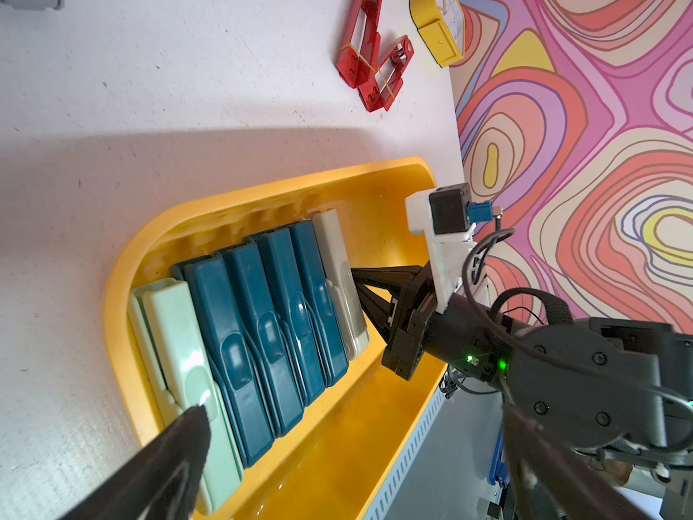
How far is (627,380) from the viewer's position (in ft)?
0.491

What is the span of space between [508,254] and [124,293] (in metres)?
0.772

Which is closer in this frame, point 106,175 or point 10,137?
point 10,137

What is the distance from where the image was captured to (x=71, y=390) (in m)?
0.163

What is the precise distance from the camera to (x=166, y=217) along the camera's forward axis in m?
0.135

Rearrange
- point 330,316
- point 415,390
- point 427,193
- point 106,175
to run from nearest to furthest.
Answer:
point 106,175, point 427,193, point 330,316, point 415,390

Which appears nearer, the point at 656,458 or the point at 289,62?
the point at 656,458

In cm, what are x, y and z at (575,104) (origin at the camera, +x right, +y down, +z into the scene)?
(43.8, -27.9, 56.3)

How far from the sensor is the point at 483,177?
0.702 m

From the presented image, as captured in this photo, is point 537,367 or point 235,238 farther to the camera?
point 235,238

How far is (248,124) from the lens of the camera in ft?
0.815

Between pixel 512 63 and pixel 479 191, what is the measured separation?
0.251 metres

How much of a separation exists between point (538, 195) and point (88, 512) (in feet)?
2.536

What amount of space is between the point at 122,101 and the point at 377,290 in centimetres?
27.9

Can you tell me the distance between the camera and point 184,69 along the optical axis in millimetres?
211

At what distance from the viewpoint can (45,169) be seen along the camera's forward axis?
0.514ft

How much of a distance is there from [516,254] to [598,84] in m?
0.343

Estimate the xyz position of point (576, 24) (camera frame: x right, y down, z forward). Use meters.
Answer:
(0.415, -0.398, 0.529)

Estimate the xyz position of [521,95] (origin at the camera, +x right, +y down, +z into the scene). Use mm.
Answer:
(362, -318, 609)

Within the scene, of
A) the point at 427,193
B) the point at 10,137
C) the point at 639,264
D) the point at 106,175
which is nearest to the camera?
the point at 10,137

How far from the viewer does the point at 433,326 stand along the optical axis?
0.820 ft

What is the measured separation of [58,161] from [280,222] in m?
0.142

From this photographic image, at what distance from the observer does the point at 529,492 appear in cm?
8.2
